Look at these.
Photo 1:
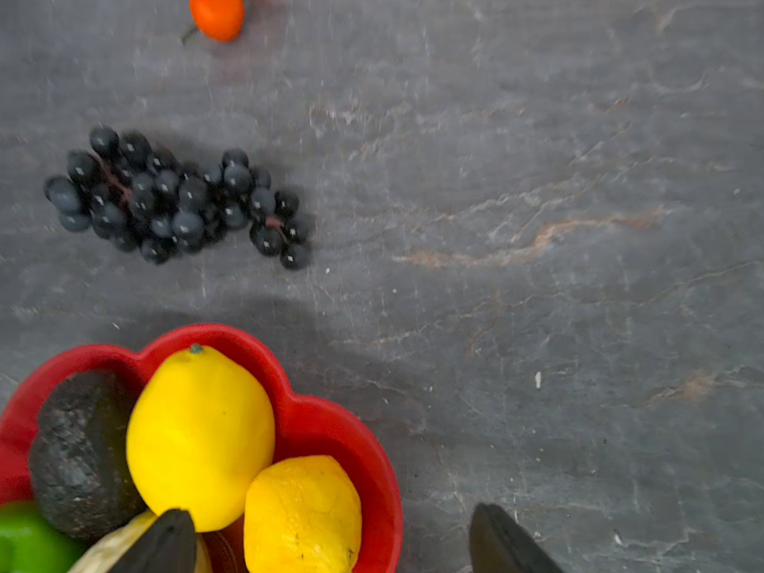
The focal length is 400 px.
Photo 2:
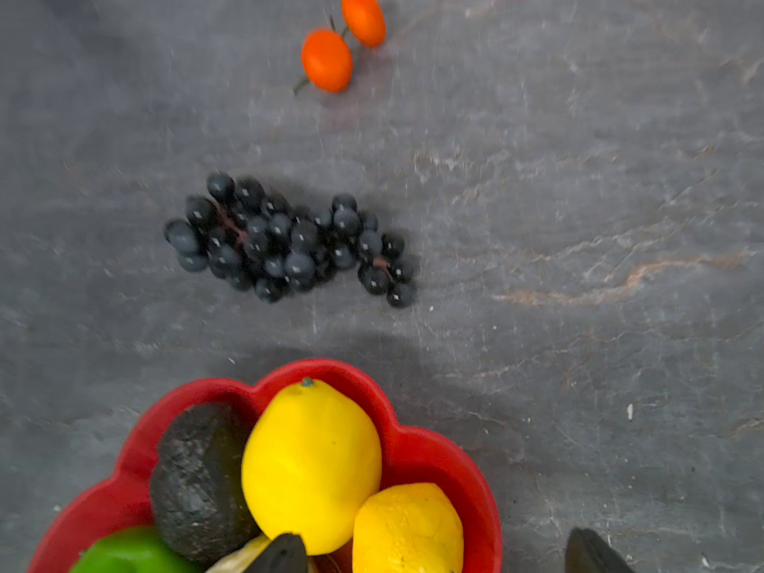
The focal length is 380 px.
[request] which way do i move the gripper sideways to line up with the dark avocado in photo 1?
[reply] left
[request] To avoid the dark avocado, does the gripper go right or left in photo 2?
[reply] right
